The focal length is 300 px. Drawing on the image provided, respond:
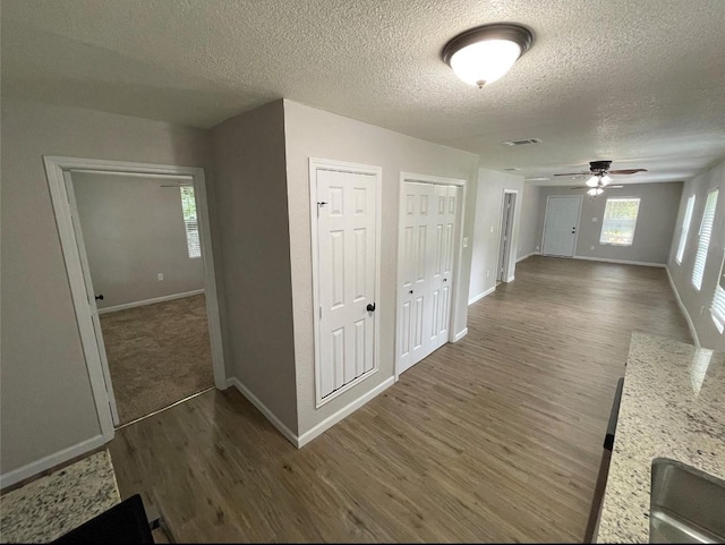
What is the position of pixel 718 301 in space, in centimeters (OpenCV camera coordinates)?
(371, 31, 315)

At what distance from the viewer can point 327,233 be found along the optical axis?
2.17m

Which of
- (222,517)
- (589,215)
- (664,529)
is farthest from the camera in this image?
(589,215)

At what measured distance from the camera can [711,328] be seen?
3.22 meters

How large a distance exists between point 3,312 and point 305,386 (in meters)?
1.90

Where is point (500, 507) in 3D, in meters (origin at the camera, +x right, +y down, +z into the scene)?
(0.77, 1.31, 1.70)

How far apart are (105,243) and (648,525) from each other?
6400mm

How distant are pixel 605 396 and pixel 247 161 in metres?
3.76

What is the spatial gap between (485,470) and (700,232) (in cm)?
568

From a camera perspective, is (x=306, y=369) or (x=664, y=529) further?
(x=306, y=369)

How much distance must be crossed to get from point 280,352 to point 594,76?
2.47 meters

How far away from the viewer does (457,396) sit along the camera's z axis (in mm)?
2887

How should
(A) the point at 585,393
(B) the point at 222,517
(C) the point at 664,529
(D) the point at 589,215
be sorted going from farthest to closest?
(D) the point at 589,215 > (A) the point at 585,393 > (C) the point at 664,529 > (B) the point at 222,517

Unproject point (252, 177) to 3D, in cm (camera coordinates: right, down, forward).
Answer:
(-79, -68, 216)

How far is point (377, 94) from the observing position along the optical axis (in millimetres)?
1735

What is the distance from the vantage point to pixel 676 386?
1488mm

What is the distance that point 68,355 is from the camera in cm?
210

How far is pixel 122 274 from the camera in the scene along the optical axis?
507 centimetres

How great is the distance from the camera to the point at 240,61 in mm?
1350

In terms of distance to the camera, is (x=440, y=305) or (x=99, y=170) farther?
(x=440, y=305)

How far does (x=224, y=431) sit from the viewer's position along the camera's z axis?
2.41 metres

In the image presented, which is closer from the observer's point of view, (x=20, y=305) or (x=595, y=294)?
(x=20, y=305)

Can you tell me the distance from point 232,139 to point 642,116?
2888 mm
